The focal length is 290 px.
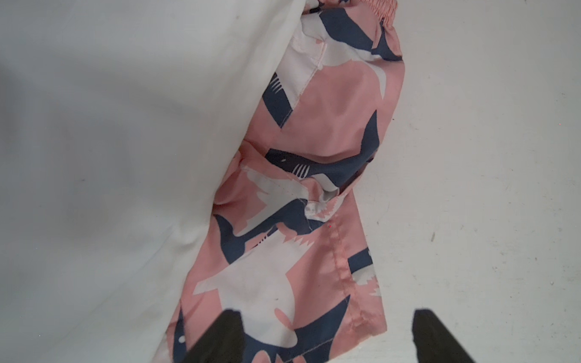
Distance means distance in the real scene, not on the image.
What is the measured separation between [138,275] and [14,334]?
0.06 meters

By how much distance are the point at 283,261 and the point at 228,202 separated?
5.8 cm

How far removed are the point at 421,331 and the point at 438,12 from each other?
0.958 ft

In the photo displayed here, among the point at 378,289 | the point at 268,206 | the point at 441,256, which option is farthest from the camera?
the point at 441,256

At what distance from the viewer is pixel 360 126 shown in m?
0.20

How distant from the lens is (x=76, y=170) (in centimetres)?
19.2

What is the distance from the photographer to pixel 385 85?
0.20 metres

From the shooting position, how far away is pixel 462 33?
264 millimetres

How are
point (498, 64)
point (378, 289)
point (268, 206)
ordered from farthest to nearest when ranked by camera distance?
point (498, 64) → point (378, 289) → point (268, 206)

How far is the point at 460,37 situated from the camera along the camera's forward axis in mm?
264

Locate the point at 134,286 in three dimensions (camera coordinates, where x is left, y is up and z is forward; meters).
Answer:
(0.092, -0.058, 0.194)

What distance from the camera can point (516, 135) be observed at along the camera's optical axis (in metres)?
0.26

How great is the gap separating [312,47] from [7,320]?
0.23 meters

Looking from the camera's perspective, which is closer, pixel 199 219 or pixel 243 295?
pixel 199 219

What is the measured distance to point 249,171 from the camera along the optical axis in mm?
191

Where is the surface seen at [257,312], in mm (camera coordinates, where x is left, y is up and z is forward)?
(22, -86, 216)

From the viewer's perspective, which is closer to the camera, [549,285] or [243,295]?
[243,295]

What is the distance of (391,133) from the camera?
0.804 ft

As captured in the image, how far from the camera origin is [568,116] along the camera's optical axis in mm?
265

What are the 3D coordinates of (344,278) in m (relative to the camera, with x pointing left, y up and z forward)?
(-0.040, -0.065, 0.208)

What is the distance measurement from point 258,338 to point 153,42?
0.639ft

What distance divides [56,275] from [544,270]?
0.37 meters

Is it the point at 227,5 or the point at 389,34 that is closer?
the point at 227,5
